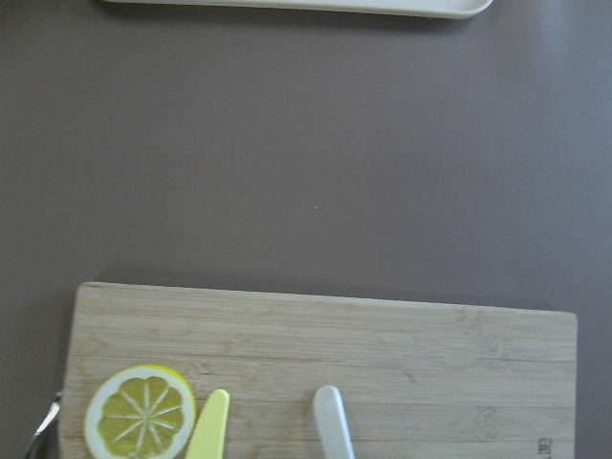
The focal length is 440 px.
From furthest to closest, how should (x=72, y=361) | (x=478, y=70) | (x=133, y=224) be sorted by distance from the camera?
(x=478, y=70)
(x=133, y=224)
(x=72, y=361)

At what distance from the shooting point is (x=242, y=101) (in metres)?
0.301

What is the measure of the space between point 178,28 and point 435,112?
189 millimetres

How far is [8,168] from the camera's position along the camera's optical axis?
269 millimetres

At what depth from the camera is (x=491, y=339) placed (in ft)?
0.987

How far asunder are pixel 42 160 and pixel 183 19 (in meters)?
0.130

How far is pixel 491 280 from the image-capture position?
31.9 cm

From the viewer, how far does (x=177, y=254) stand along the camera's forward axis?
0.925 feet

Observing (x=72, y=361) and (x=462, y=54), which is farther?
(x=462, y=54)

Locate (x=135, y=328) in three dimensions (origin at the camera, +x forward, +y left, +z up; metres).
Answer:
(0.257, 0.099, -0.056)

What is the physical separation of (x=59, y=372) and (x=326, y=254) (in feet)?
0.580

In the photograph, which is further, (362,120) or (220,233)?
(362,120)

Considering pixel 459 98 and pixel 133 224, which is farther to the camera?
pixel 459 98

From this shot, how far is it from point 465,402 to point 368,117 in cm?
20.4

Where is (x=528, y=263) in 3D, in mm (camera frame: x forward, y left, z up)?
(326, -163, -23)

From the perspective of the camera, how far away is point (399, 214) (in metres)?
0.312

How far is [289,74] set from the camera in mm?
309

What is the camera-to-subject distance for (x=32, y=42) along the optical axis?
0.919 feet

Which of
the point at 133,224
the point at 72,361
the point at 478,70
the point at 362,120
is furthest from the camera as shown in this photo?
the point at 478,70

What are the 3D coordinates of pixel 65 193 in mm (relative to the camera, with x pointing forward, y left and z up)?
(274, 148, 24)

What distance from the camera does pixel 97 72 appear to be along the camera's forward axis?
285 millimetres

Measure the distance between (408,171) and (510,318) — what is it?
4.85 inches

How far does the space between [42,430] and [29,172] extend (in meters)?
0.153
